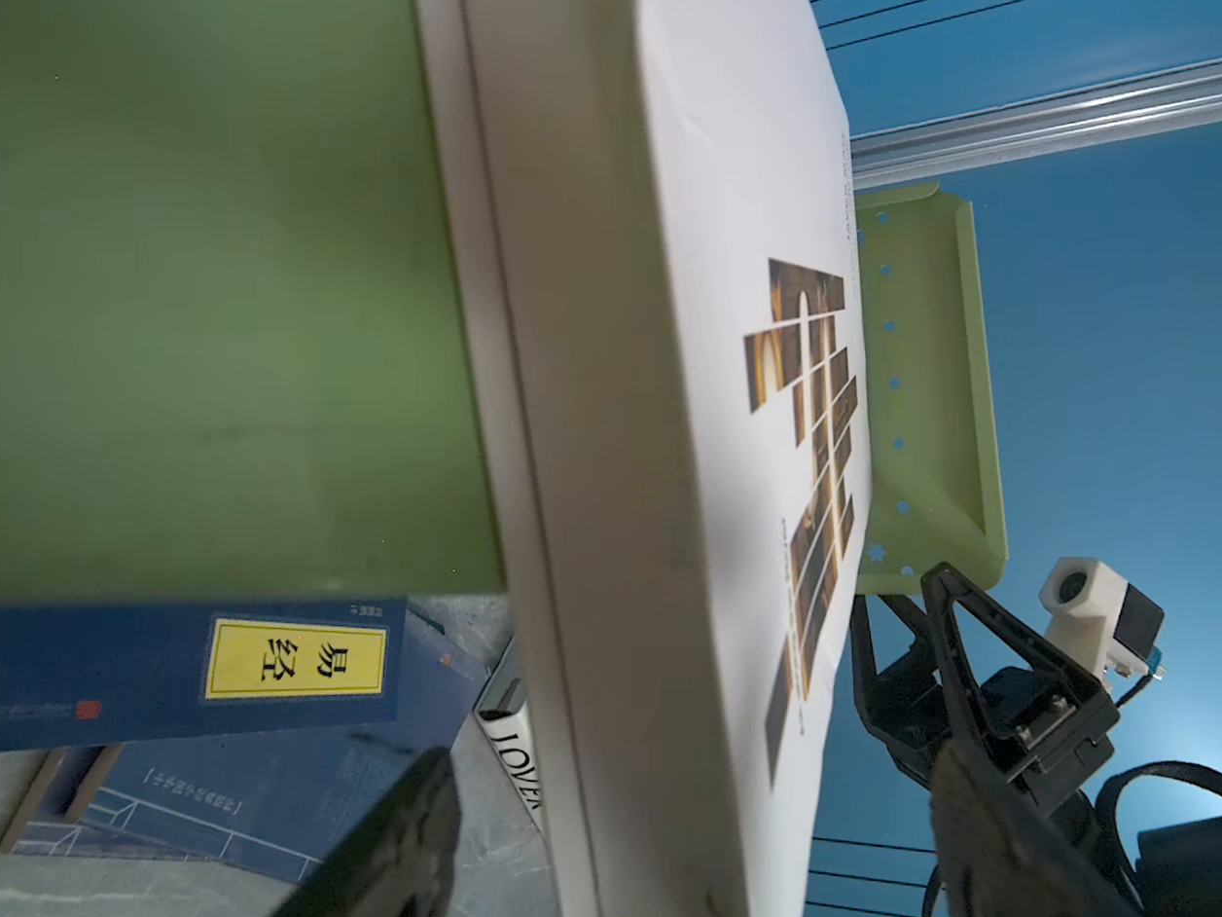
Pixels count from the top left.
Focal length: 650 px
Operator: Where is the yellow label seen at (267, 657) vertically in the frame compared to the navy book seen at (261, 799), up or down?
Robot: up
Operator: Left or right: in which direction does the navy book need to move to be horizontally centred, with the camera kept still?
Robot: right
